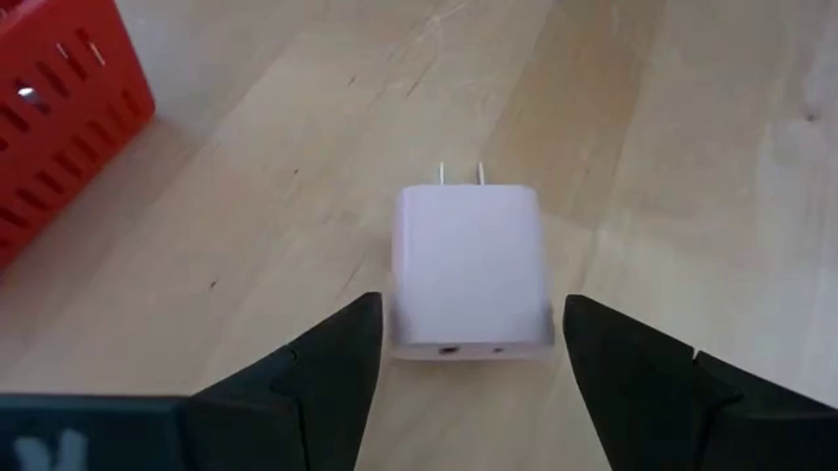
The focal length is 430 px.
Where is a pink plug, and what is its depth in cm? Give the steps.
Location: (468, 272)
Edge pixels: (470, 183), (473, 358)
Size in the image = √((473 − 470)² + (358 − 183)²) = 175 px
Physical size ≈ 4.8 cm
Distance = focal length × physical size / size in the image = 430 × 4.8 / 175 = 11.8 cm
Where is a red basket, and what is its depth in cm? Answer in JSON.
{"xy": [54, 118], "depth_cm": 12.1}
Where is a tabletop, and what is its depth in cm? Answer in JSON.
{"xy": [681, 156], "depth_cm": 16.1}
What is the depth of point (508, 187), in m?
0.121
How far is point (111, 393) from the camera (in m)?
0.119
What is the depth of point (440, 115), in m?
0.166
